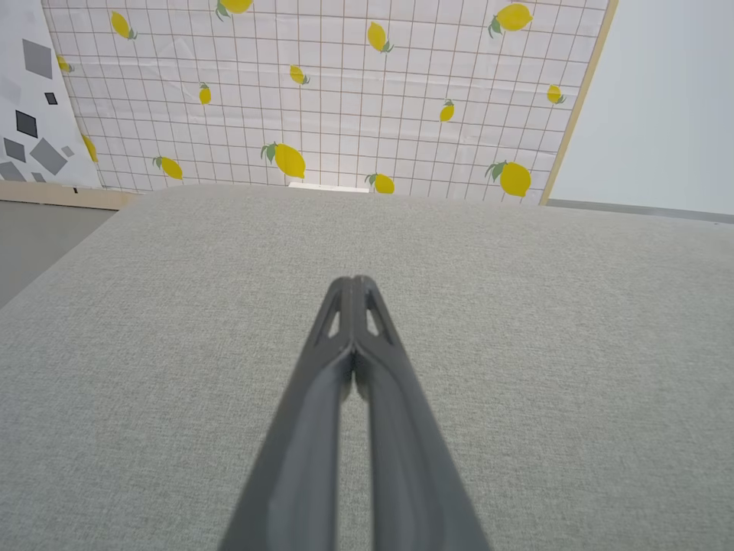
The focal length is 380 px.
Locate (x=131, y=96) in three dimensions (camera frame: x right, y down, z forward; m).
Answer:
(-0.602, -0.458, 0.875)

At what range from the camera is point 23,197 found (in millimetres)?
1085

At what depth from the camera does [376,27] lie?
782mm

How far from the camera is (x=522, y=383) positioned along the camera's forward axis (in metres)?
0.26

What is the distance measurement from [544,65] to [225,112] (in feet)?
2.47

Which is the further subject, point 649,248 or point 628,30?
point 628,30

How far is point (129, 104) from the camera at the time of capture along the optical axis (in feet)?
2.91

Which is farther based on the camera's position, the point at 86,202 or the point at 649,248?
the point at 86,202

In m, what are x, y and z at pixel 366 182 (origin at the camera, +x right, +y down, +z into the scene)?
(-0.003, -0.255, 0.998)

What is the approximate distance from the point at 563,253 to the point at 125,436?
405 millimetres

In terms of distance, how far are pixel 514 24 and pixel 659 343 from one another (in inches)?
29.92

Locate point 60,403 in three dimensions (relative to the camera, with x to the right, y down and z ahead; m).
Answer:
(-0.201, 0.085, 0.227)

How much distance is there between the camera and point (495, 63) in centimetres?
82.1

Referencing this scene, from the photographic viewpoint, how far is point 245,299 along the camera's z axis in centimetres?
30.4

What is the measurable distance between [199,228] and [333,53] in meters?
0.62

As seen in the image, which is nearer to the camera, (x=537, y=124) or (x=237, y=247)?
(x=237, y=247)

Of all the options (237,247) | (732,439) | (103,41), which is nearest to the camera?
(732,439)

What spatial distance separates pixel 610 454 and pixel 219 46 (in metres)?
0.98

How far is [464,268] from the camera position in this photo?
35.5cm

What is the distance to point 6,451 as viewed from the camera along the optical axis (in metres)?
0.20

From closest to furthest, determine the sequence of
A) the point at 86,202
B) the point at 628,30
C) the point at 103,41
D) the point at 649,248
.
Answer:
the point at 649,248 < the point at 103,41 < the point at 628,30 < the point at 86,202

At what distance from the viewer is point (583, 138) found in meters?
1.10

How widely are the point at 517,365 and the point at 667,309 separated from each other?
16.6 centimetres
